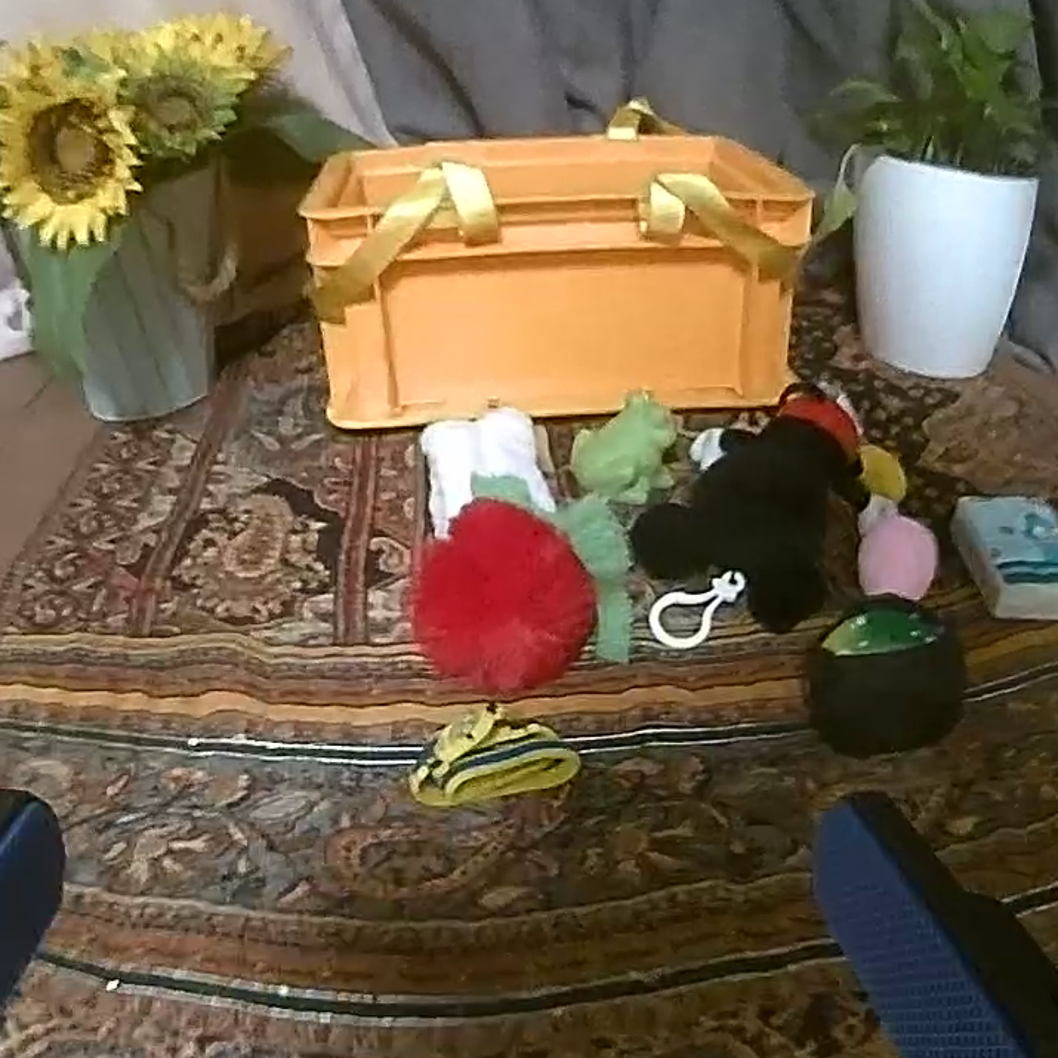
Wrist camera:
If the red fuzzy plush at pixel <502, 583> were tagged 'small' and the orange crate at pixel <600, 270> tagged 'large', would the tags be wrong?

no

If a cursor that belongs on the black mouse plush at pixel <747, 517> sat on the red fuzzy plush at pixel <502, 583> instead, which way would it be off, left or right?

left

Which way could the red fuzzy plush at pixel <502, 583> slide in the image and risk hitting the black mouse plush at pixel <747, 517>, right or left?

right

